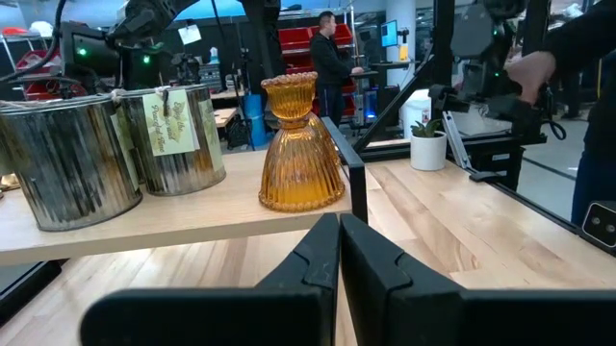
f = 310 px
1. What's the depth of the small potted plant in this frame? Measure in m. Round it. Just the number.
0.67
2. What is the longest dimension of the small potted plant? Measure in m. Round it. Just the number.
0.11
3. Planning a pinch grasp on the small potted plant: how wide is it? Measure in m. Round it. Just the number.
0.07
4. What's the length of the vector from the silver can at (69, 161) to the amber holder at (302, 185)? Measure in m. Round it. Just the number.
0.17
